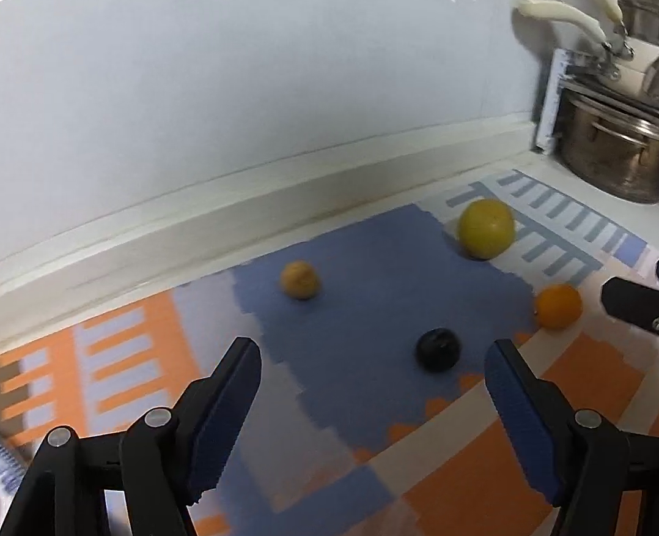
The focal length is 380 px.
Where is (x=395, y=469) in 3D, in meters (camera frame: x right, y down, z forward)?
(0.031, 0.104, 0.171)

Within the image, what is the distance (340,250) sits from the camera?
0.310 metres

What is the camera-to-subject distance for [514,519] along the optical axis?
139 millimetres

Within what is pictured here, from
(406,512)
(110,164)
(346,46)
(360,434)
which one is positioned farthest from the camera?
(346,46)

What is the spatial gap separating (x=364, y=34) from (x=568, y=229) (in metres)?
0.279

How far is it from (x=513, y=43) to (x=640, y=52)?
0.179 meters

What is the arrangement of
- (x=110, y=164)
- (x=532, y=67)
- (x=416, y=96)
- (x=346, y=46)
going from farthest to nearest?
(x=532, y=67) > (x=416, y=96) > (x=346, y=46) > (x=110, y=164)

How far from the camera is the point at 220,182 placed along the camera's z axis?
0.293 m

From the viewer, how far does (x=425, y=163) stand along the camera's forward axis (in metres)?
0.388

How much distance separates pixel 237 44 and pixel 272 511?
11.58 inches

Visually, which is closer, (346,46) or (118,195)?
(118,195)

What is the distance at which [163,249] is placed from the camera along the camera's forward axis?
28.1cm

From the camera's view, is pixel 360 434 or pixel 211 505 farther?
pixel 360 434

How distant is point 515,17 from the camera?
1.141 feet

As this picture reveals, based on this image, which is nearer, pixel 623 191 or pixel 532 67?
pixel 623 191

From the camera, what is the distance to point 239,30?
0.229m

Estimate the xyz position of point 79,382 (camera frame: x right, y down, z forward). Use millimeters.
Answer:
(-174, 80, 208)

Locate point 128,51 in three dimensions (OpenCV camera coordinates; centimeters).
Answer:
(-14.1, -14.1, 19.6)

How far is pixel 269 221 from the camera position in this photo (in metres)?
0.324

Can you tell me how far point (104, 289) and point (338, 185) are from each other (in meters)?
0.228

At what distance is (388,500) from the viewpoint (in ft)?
0.519

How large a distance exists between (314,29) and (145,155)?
164 millimetres

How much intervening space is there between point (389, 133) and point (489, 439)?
297 millimetres
